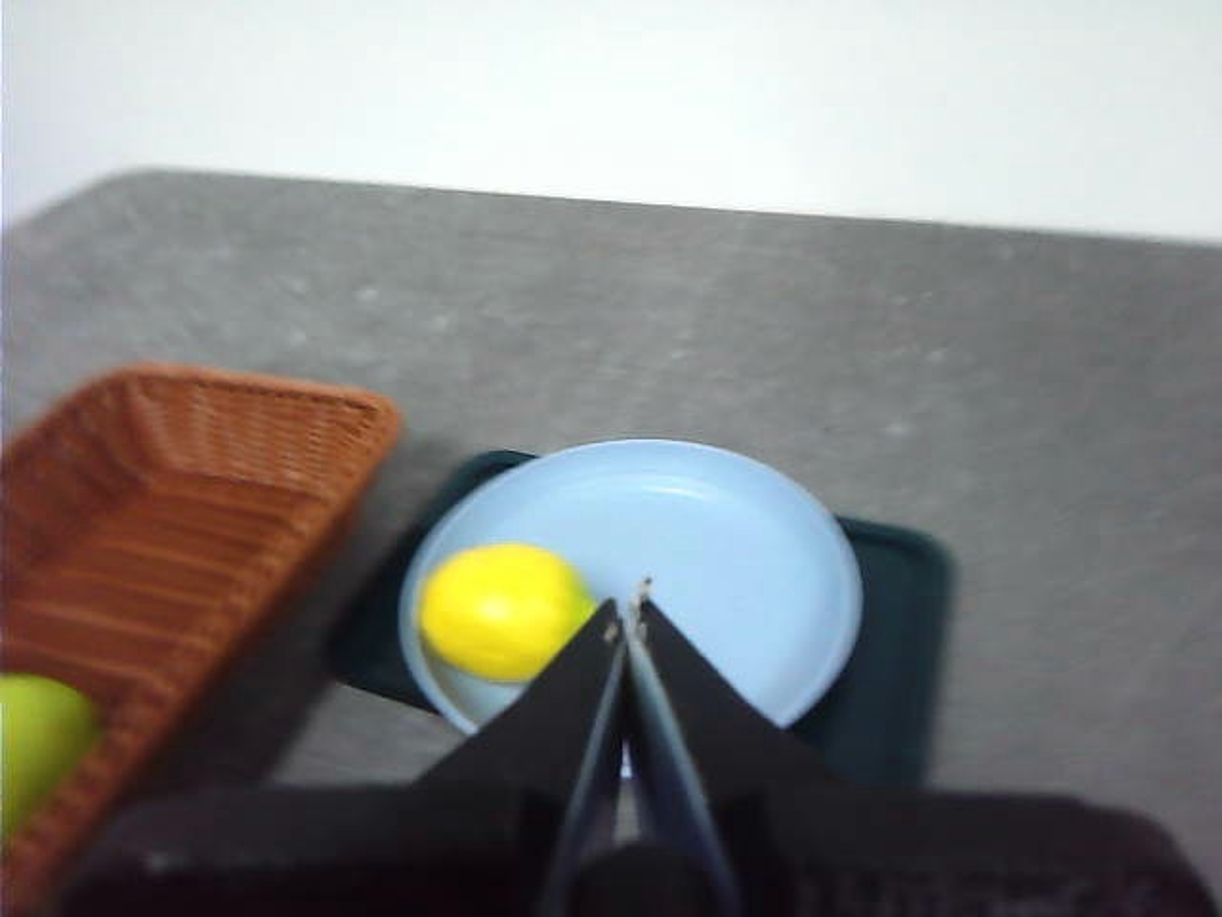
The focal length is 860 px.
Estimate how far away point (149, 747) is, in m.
0.313
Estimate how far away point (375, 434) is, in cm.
43.1
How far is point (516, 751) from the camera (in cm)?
8.5
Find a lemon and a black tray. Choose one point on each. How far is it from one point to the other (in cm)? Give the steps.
Lemon: at (503, 606), depth ≈ 34.6 cm
Black tray: at (867, 726), depth ≈ 35.1 cm
Gap in the image plane ≈ 15.6 cm
Depth gap = 35.1 - 34.6 = 0.5 cm
Distance = sqrt(gap in the image plane^2 + depth gap^2) = sqrt(15.6^2 + 0.5^2) = 15.6 cm
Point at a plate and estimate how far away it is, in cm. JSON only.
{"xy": [749, 562], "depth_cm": 41.5}
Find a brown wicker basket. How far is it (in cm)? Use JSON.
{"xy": [180, 495], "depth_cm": 48.7}
